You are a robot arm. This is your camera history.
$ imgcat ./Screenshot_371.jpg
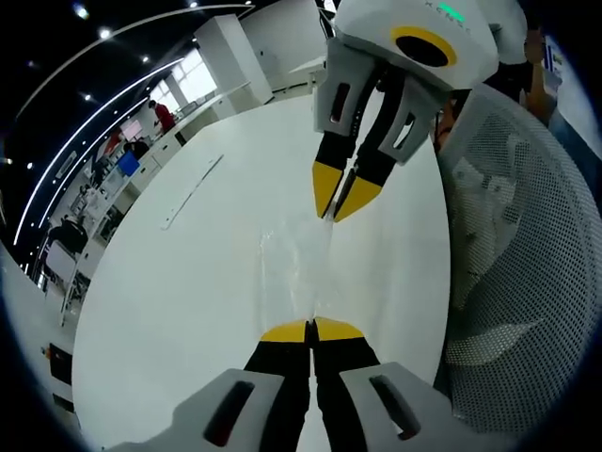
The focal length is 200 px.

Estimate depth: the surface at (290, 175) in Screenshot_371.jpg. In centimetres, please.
37.9cm
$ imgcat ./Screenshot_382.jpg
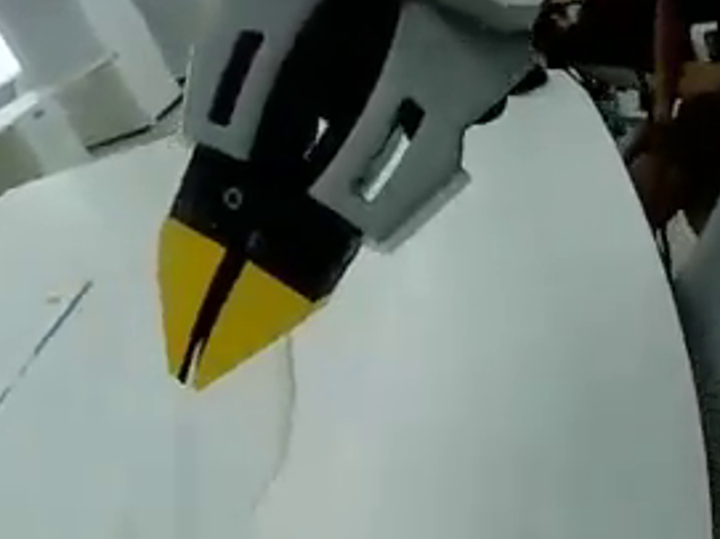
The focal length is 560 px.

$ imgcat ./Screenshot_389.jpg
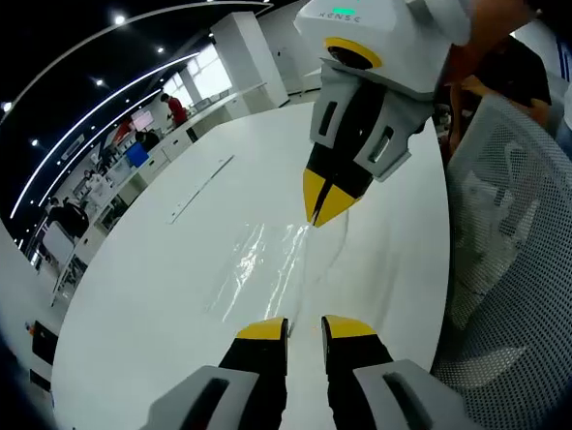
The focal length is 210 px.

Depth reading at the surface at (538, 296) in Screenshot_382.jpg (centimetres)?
40.4cm
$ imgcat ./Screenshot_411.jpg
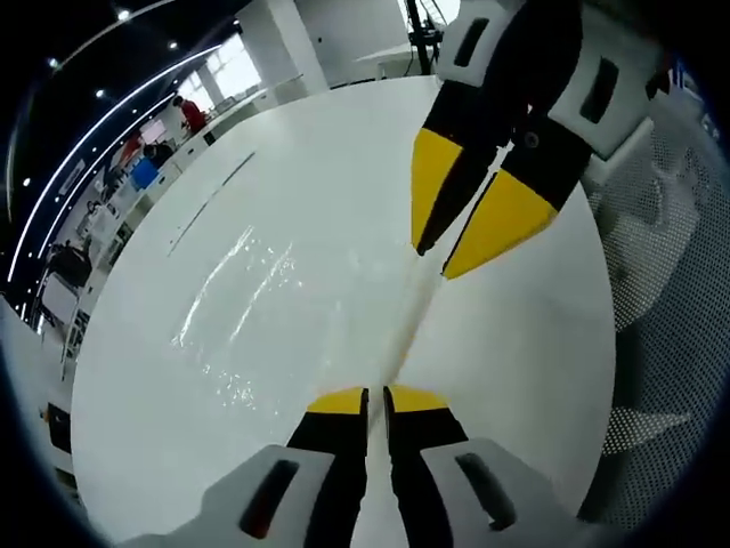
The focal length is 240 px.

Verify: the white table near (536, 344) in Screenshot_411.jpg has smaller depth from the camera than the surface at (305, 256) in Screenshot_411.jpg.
Yes
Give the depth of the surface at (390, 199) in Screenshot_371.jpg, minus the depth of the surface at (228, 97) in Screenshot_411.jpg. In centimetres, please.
-278.4cm
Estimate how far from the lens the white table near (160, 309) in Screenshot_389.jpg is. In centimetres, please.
29.7cm
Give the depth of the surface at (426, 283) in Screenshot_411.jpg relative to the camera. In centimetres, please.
17.3cm
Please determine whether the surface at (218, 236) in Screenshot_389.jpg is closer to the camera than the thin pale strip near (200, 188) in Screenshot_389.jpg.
Yes
